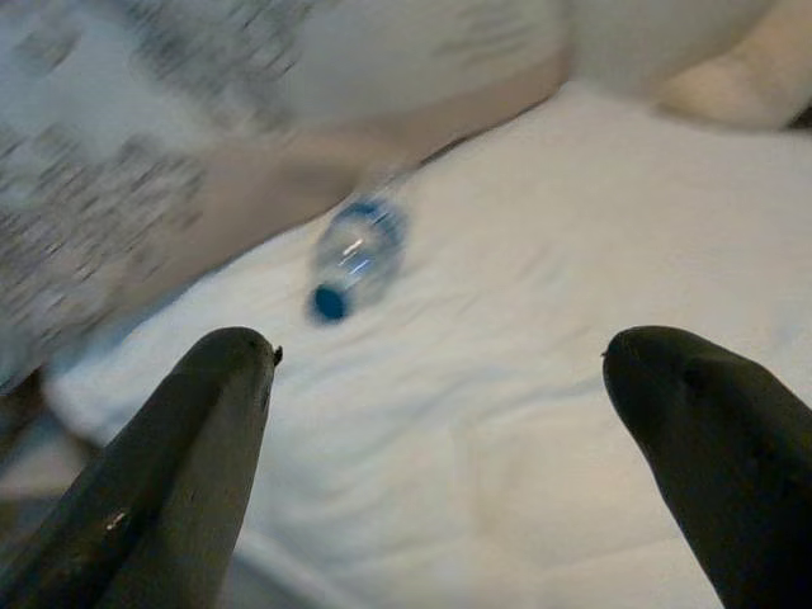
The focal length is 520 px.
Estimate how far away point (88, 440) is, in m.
0.381
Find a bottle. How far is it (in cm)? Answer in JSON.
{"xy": [357, 258], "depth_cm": 41.7}
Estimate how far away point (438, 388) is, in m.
0.345
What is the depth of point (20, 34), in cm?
31.8
